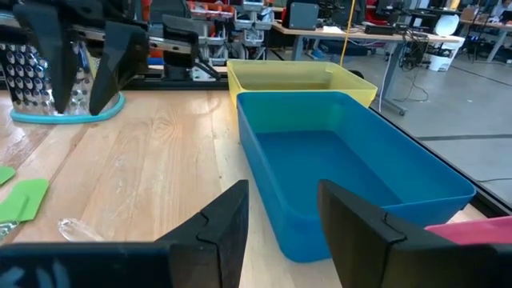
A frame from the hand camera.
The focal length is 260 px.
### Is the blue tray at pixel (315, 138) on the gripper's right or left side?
right

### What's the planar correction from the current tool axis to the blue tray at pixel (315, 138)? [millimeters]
right 83 mm, down 82 mm

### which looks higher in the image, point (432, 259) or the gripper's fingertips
the gripper's fingertips

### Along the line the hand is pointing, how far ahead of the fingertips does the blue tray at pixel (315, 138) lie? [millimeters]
305 mm

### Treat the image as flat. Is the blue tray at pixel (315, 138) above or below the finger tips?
above

